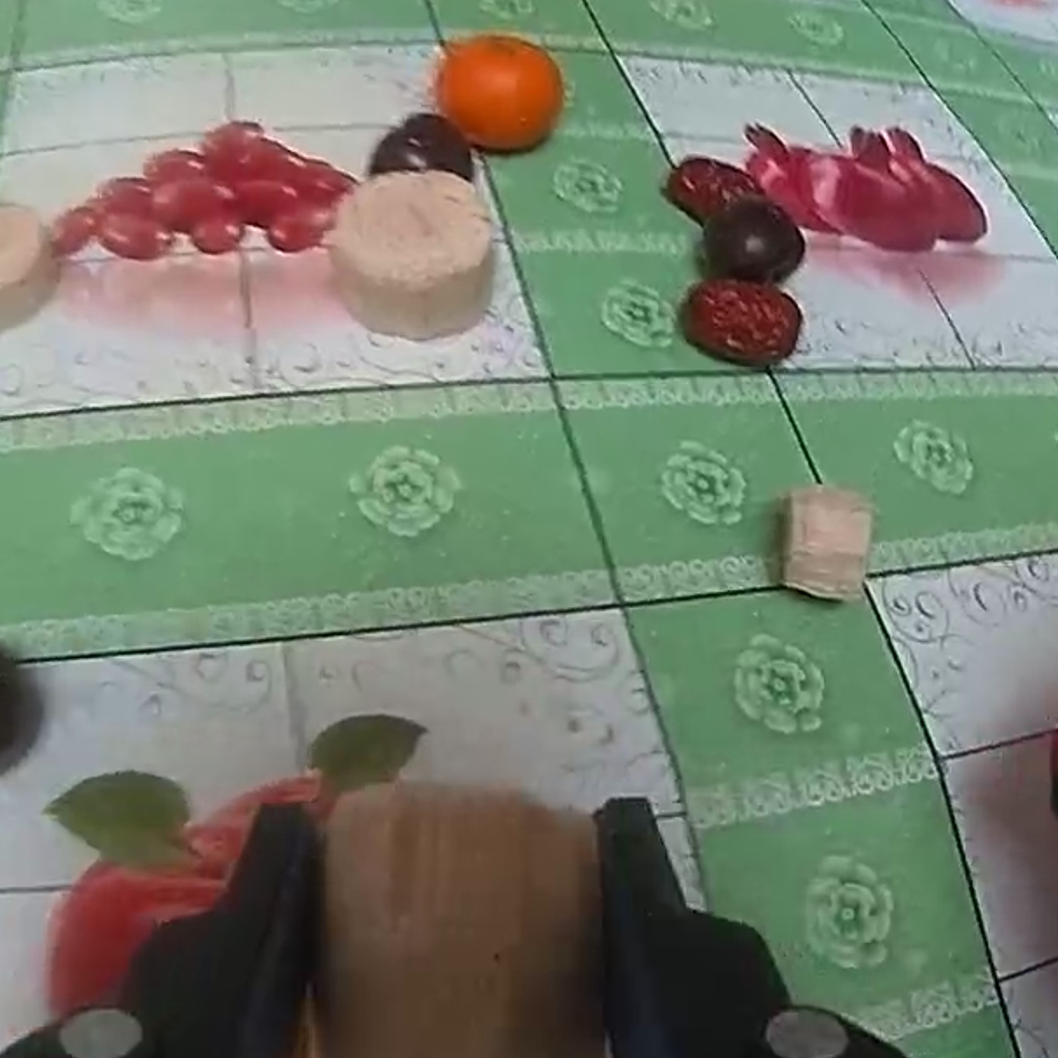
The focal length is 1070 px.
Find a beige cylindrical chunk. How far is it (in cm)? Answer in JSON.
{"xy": [409, 245], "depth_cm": 22.7}
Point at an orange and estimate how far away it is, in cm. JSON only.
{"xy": [496, 88], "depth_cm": 26.7}
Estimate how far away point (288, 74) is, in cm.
29.7
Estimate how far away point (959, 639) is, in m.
0.222
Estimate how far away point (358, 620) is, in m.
0.207
